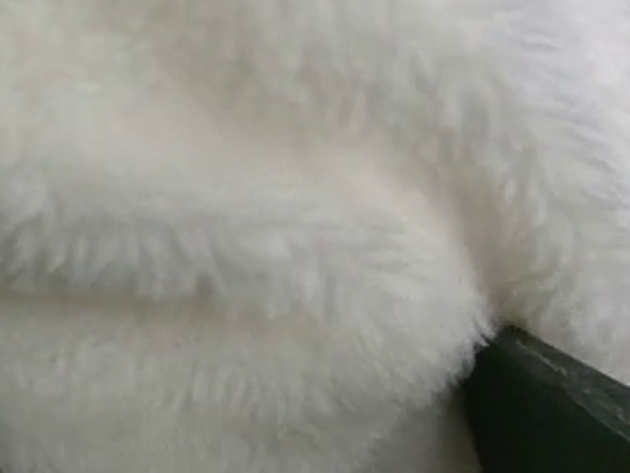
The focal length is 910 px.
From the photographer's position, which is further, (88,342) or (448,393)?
(448,393)

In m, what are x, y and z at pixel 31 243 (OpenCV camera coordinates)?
(-0.032, 0.001, 0.100)

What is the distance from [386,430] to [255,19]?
0.057m

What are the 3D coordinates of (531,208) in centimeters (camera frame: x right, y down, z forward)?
(2.8, -0.4, 12.4)

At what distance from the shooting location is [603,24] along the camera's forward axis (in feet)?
0.440

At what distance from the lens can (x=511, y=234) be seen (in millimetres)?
126

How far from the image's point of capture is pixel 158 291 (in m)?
0.107

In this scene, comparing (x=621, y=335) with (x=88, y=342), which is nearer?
(x=88, y=342)

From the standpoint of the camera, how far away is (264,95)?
0.355 ft

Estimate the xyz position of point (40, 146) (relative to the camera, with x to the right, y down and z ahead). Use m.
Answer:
(-0.031, -0.010, 0.098)

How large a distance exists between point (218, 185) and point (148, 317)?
1.9 cm

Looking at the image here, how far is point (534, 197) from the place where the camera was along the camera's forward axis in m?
0.124

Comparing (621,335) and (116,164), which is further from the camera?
(621,335)

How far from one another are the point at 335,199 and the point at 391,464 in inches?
1.57

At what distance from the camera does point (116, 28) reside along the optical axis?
103 millimetres

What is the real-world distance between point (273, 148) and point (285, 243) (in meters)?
0.012

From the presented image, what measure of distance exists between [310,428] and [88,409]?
2.9 cm

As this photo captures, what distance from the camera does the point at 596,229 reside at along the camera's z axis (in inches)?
5.07

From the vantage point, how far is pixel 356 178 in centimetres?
11.5

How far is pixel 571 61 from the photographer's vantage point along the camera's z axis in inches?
4.97
